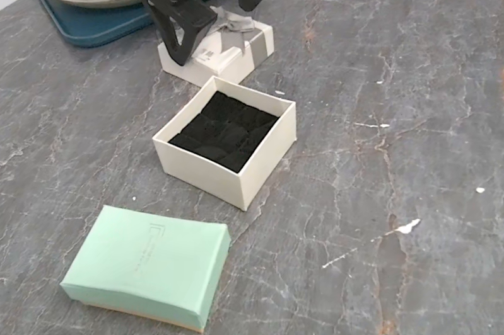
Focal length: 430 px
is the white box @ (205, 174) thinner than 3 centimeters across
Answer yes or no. No.
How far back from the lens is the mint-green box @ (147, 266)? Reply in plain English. The camera is separated from the mint-green box @ (147, 266) by 22.9 centimeters.
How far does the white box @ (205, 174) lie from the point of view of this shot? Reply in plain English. Along the camera's viewing axis, the white box @ (205, 174) is 28.5 centimeters out.
